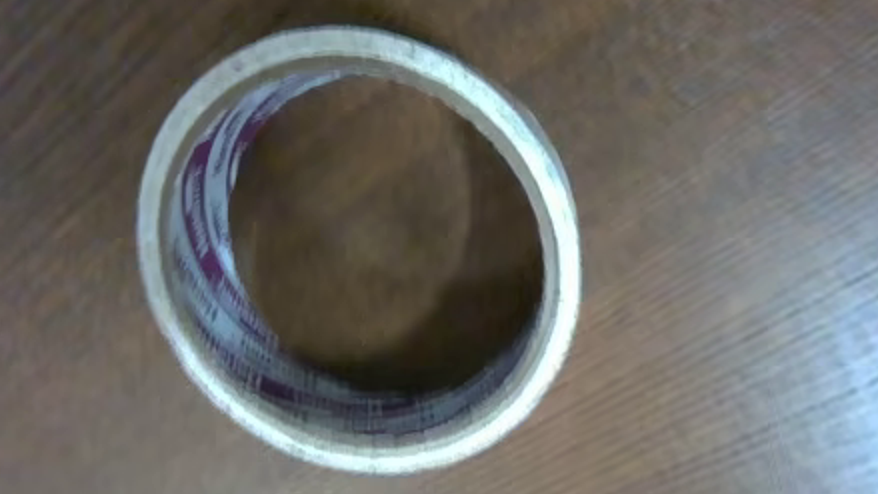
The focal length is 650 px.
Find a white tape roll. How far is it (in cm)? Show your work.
Position in the image: (355, 431)
Edges: (359, 29), (359, 471)
Apparent size = 471 - 29 = 442 px
Physical size ~ 9.3 cm
Depth = focal length * physical size / apparent size = 650 * 9.3 / 442 = 13.7 cm
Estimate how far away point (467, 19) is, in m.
0.14
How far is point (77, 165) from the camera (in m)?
0.15
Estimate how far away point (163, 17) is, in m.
0.14
